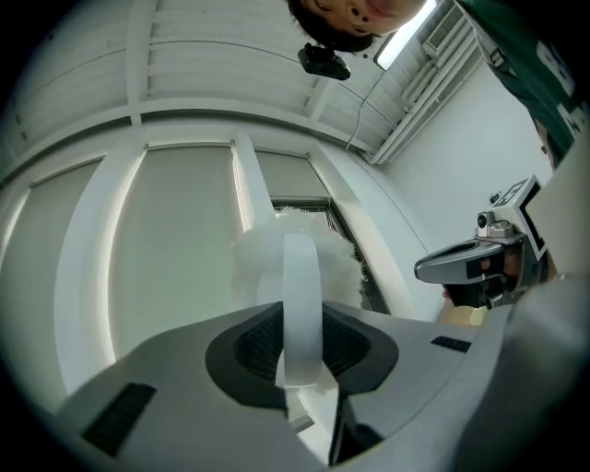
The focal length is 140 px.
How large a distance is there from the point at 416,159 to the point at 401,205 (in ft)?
3.570

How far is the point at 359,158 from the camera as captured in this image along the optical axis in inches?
71.67

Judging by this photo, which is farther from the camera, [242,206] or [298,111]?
[298,111]

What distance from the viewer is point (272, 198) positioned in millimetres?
949

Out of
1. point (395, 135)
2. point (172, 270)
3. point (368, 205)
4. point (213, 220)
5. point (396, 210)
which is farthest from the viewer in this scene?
point (395, 135)

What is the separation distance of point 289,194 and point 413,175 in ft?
7.200

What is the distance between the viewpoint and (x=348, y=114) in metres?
1.386

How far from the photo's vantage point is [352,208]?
1.105 meters

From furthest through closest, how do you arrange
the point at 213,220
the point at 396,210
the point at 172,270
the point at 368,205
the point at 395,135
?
1. the point at 395,135
2. the point at 396,210
3. the point at 368,205
4. the point at 213,220
5. the point at 172,270

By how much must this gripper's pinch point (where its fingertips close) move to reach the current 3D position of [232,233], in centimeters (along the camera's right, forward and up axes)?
(-34.4, 59.1, 6.3)

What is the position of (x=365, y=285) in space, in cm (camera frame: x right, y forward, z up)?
(57.1, 104.3, -41.1)

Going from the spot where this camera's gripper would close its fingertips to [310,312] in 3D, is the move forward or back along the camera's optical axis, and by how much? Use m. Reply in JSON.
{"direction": "back", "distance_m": 0.031}

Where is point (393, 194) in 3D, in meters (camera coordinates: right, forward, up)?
(1.274, 1.578, 0.534)

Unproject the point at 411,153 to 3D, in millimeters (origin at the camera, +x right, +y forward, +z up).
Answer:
(1951, 1749, 1391)

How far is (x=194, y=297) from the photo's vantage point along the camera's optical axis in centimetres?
49.3

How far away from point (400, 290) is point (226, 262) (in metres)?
1.119

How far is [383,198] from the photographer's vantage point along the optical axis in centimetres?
133.5

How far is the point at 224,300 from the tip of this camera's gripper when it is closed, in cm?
58.4

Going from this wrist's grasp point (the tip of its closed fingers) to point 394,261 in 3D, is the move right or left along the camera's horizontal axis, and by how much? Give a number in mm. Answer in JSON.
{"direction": "right", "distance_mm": 677}

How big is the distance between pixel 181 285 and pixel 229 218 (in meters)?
0.419

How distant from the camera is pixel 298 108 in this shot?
46.60 inches

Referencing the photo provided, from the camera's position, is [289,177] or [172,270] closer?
[172,270]

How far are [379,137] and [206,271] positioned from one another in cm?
281.9

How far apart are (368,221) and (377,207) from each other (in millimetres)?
260

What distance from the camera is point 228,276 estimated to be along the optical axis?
0.594 m

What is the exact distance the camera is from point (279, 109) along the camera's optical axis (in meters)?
1.013

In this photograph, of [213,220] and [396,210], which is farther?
[396,210]
